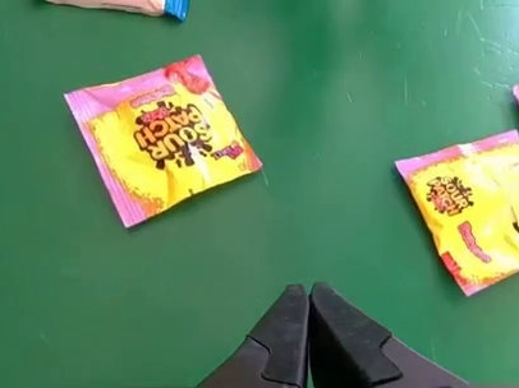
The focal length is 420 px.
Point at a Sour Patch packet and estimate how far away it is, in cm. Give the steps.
Pixel: (160, 135)
Edges: (96, 162), (224, 104)
Apparent span = √((224 − 96)² + (162 − 104)²) = 141 px
Actual span ≈ 7.5 cm
Depth = focal length × actual span ÷ apparent span = 420 × 7.5 ÷ 141 = 22.3 cm
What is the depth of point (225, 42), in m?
0.25
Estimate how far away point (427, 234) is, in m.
0.22
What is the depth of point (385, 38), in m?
0.27
